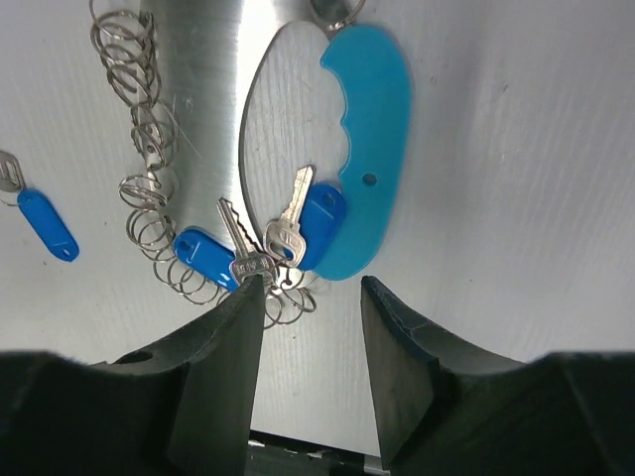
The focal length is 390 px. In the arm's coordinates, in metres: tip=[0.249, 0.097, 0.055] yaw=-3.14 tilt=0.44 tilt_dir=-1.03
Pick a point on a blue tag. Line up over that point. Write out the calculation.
Blue tag: at (34, 205)
Where the gripper would land: (333, 234)
Gap right in the picture ≈ -0.177 m
Gap up in the picture ≈ -0.005 m (as if seen from straight overhead; perspective puts the point's pixel above the landing spot)
Picture right, in the arm's axes = (cos(yaw), sin(yaw)) = (cos(-3.14), sin(-3.14)) = (-1.000, -0.002)
Picture up, in the arm's axes = (-sin(yaw), cos(yaw)) = (0.002, -1.000)
Move = gap right × picture right + gap up × picture up = -0.177 × (-1.000, -0.002) + (-0.005) × (0.002, -1.000) = (0.177, 0.005) m
Goal = tip + move = (0.249, 0.097) + (0.177, 0.005) = (0.426, 0.102) m
Length of the move = √(0.177² + 0.005²) = 0.177 m
Already lined up (within 0.02 m)? 0.177 ≥ 0.02, so no
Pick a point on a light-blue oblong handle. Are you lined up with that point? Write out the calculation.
Light-blue oblong handle: at (364, 59)
Where the gripper would land: (333, 234)
Gap right in the picture ≈ 0.010 m
Gap up in the picture ≈ 0.076 m
Picture right, in the arm's axes = (cos(yaw), sin(yaw)) = (cos(-3.14), sin(-3.14)) = (-1.000, -0.002)
Picture up, in the arm's axes = (-sin(yaw), cos(yaw)) = (0.002, -1.000)
Move = gap right × picture right + gap up × picture up = 0.010 × (-1.000, -0.002) + 0.076 × (0.002, -1.000) = (-0.010, -0.076) m
Goal = tip + move = (0.249, 0.097) + (-0.010, -0.076) = (0.239, 0.021) m
Length of the move = √((-0.010)² + (-0.076)²) = 0.077 m
Lined up (within 0.02 m)? 0.077 ≥ 0.02, so no
